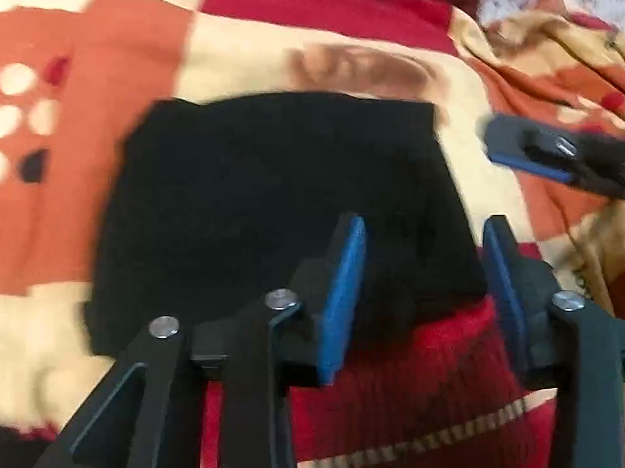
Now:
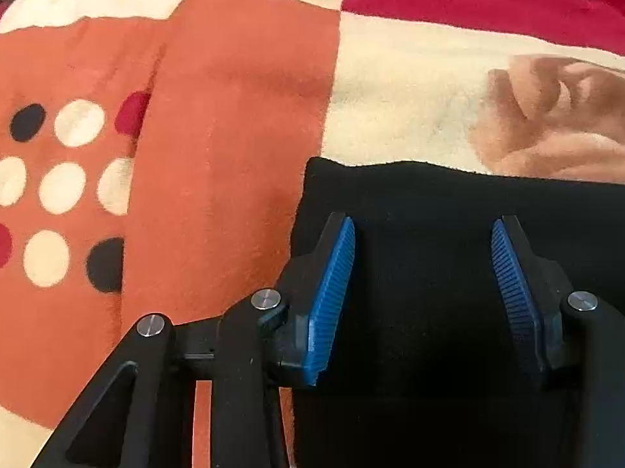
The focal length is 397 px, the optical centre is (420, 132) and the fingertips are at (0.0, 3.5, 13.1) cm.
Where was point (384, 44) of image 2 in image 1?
[224, 34]
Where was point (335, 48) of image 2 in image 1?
[191, 35]
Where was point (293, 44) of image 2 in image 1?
[164, 30]
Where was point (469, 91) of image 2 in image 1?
[276, 63]
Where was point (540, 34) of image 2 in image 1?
[341, 31]
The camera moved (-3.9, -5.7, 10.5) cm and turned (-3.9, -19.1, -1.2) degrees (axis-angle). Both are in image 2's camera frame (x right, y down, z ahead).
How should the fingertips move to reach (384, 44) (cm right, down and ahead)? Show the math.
Same point in image 1: (224, 34)
Lens distortion: too large to triangulate
Depth by eye ≈ 22.5 cm
Right of the camera = (x − centre x) × depth ÷ focal length = (384 − 420) × 22.5 ÷ 397 = -2.0 cm
Down from the camera = (y − centre y) × depth ÷ focal length = (44 − 132) × 22.5 ÷ 397 = -5.0 cm
Offset = (right, down, depth) − fingertips = (-2.0, -5.0, 22.5) − (0.0, 3.5, 13.1) = (-2.0, -8.5, 9.4) cm
Would closing now pinch that exact spot? no
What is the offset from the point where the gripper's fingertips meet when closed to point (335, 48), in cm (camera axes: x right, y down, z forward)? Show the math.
Same point in image 1: (191, 35)
Lens distortion: too large to triangulate
Depth by eye ≈ 20.6 cm
Right of the camera ≈ -4.6 cm
Down from the camera ≈ -4.5 cm
Offset = (right, down, depth) − fingertips = (-4.6, -4.5, 20.6) − (0.0, 3.5, 13.1) = (-4.6, -8.0, 7.5) cm
Would closing now pinch that exact spot? no
